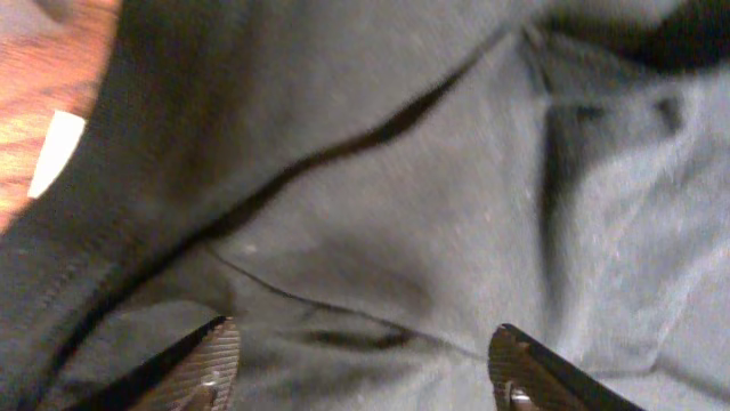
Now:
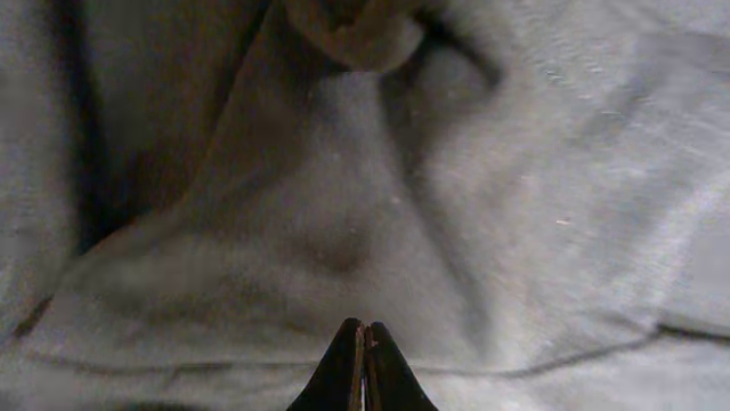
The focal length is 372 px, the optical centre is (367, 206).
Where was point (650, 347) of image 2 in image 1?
[637, 381]
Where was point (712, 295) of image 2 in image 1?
[681, 334]
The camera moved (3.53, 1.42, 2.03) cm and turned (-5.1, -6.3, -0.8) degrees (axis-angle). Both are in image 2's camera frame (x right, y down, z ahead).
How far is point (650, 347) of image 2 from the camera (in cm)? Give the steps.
In image 1: (637, 381)
Lens distortion: small
Corrected for the turn = (637, 381) rotated by (5.1, 6.3, 0.8) degrees = (690, 360)
Shift in x = 690 - 650 = 40 px
Pixels from centre = 690 - 367 = 323 px
Depth = (focal length × move right - pixels from centre × move ahead) / shift = (372 × 3.53 - 323 × 2.03) / 40 = (1313.16 - 655.69) / 40 = 657.47 / 40 = 16.4 cm
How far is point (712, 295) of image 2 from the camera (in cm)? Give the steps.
In image 1: (681, 334)
Lens distortion: small
Corrected for the turn = (681, 334) rotated by (5.1, 6.3, 0.8) degrees = (746, 314)
Shift in x = 746 - 712 = 34 px
Pixels from centre = 746 - 367 = 379 px
Depth = (focal length × move right - pixels from centre × move ahead) / shift = (372 × 3.53 - 379 × 2.03) / 34 = (1313.16 - 769.37) / 34 = 543.79 / 34 = 16.0 cm
